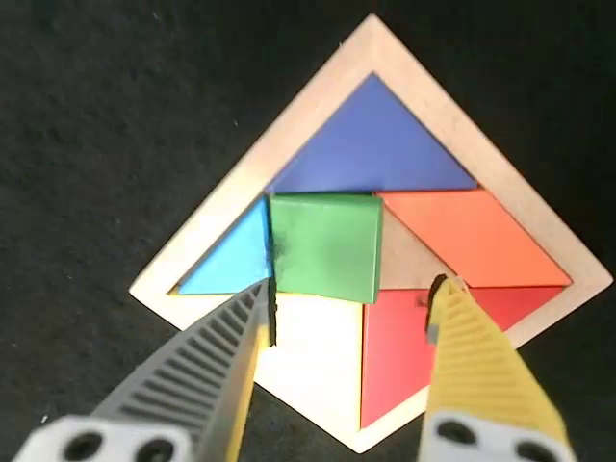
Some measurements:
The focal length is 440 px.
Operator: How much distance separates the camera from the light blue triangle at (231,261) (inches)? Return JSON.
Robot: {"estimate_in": 6.0}
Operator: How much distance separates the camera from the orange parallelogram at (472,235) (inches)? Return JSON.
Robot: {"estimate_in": 5.5}
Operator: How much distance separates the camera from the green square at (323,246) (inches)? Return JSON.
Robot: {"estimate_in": 5.5}
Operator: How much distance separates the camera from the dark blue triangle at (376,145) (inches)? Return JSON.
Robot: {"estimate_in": 5.2}
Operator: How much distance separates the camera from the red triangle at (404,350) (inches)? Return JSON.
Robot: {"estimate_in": 6.4}
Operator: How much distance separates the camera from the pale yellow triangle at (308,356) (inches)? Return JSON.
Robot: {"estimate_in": 6.6}
